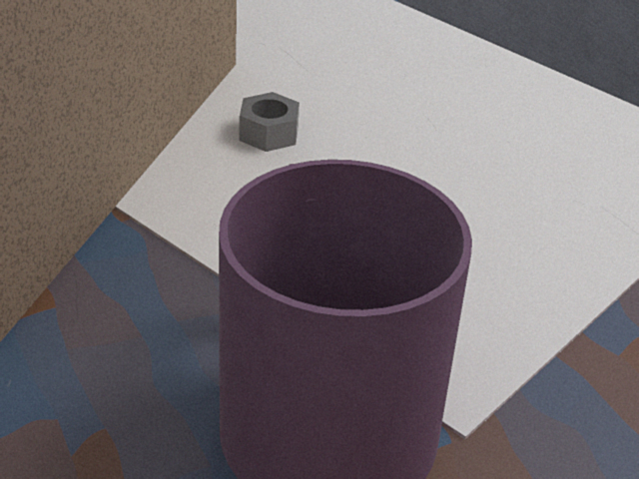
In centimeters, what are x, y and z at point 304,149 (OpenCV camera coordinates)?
(-0.9, -5.1, 63.3)

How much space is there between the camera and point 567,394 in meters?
0.496

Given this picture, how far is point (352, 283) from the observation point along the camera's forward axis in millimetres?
475

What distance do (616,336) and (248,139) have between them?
0.755 ft

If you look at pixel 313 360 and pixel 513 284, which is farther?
pixel 513 284

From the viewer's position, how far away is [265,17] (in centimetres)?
75.4

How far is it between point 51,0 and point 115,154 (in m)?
0.113

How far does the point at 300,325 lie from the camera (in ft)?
1.232

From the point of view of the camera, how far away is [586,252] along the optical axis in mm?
573

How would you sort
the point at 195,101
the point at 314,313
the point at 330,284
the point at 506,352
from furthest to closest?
the point at 195,101, the point at 506,352, the point at 330,284, the point at 314,313

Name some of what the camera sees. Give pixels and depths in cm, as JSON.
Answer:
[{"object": "nut", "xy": [269, 121], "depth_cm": 62.2}]

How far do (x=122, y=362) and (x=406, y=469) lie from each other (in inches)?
5.55

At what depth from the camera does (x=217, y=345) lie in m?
0.509

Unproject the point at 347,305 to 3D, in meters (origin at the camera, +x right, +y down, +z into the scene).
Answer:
(0.012, 0.028, 0.483)

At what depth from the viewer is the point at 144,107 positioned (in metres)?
0.586

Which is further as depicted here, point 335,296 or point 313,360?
point 335,296

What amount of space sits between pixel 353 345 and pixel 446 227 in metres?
0.072

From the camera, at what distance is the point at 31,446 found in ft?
1.501
